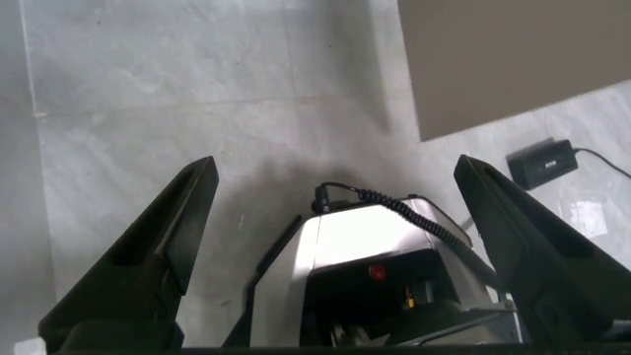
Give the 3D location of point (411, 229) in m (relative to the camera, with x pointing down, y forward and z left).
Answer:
(0.087, 0.588, -0.173)

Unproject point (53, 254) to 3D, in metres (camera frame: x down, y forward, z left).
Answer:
(0.154, 0.671, 0.548)

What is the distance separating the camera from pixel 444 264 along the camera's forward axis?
0.608 metres

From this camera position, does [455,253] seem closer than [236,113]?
Yes

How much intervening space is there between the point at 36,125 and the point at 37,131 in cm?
1.2

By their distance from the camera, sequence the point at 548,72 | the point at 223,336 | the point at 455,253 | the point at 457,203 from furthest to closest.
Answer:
the point at 457,203 → the point at 223,336 → the point at 455,253 → the point at 548,72

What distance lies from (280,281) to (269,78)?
0.498 metres

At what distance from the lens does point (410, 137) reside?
89.1 cm

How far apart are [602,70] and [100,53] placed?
3.007ft

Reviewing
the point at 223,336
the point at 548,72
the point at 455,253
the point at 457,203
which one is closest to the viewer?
the point at 548,72

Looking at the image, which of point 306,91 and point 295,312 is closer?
point 295,312

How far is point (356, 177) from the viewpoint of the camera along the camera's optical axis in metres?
0.844

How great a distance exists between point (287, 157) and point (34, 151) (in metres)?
0.521

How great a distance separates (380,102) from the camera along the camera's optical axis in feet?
2.865

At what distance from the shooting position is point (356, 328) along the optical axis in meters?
0.564

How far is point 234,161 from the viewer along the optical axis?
769mm

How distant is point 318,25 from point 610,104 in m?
1.028

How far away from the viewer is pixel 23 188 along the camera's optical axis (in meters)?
0.607

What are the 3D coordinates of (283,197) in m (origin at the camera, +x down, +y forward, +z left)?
(0.040, 0.794, 0.079)

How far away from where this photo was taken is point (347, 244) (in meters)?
0.562

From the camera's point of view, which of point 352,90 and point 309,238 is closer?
point 309,238

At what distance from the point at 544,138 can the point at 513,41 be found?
598 mm

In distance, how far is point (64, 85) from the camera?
68.4 cm
